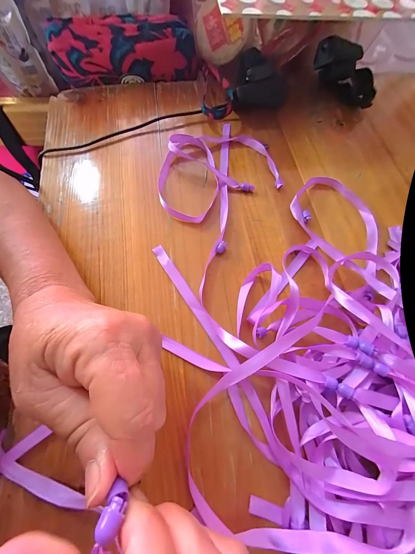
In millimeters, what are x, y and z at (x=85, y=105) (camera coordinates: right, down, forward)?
(-165, -231, 317)

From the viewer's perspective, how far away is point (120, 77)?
0.328 m

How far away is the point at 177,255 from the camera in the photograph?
238 millimetres

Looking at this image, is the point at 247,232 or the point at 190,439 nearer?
the point at 190,439

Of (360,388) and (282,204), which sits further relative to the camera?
(282,204)

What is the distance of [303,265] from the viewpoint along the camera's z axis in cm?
23.6

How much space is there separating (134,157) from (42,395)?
0.878 feet

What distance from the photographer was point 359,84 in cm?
31.9

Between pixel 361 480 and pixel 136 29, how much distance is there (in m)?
0.502

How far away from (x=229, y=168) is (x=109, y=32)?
0.229m

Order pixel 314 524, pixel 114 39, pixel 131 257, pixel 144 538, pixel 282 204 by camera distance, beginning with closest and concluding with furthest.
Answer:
pixel 144 538
pixel 314 524
pixel 131 257
pixel 282 204
pixel 114 39

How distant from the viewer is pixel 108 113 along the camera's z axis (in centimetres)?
31.3

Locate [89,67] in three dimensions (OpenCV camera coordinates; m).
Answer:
(-0.154, -0.273, 0.306)

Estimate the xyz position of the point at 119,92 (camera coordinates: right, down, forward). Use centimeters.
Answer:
(-12.3, -25.9, 32.9)

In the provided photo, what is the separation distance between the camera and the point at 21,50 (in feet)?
1.076

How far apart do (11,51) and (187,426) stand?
1.707 ft

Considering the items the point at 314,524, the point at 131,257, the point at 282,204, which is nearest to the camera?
the point at 314,524

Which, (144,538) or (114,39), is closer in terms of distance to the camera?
(144,538)

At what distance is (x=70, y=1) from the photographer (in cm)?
30.5

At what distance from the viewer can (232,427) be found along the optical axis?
0.183 meters

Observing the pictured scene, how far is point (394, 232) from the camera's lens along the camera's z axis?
255 millimetres

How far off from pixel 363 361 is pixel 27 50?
21.73 inches

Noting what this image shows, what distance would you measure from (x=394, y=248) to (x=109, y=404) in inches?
11.44
